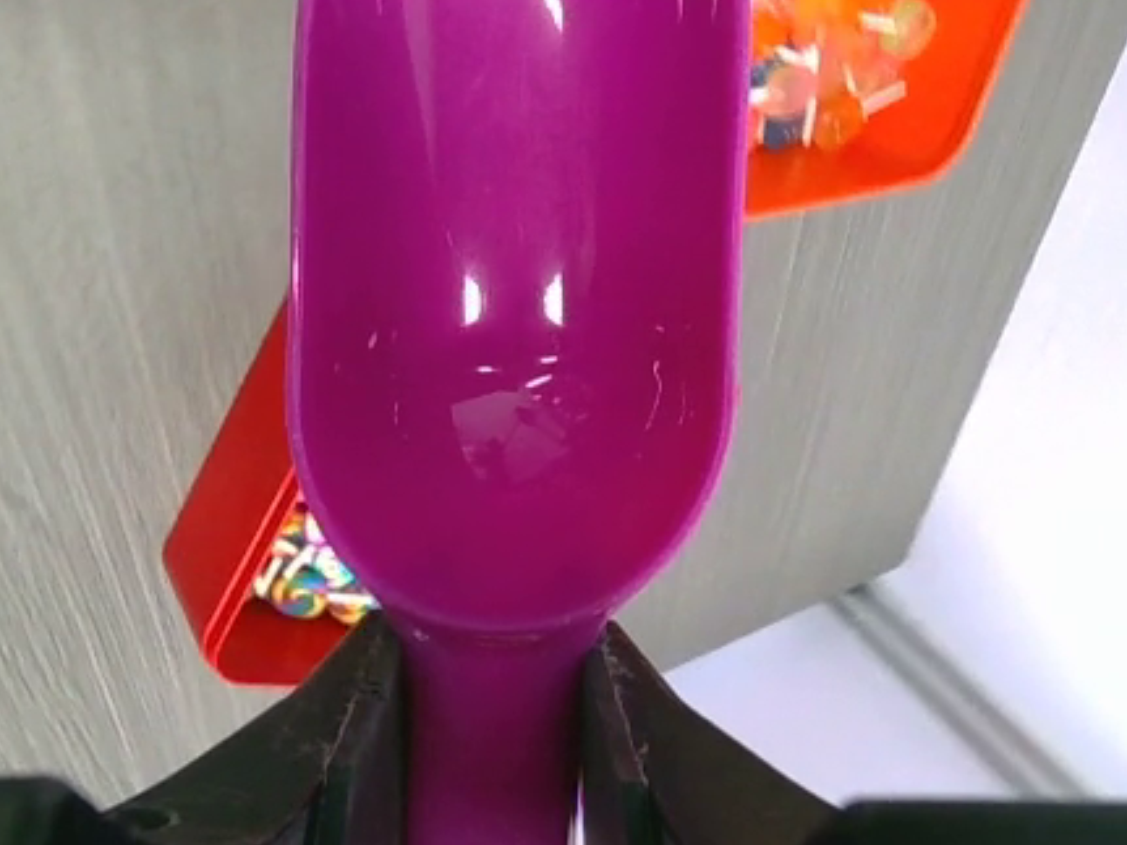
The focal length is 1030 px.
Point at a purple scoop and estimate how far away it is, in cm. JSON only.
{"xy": [521, 90], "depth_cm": 11.7}
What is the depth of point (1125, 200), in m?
0.540
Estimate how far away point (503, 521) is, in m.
0.124
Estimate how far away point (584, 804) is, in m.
0.121
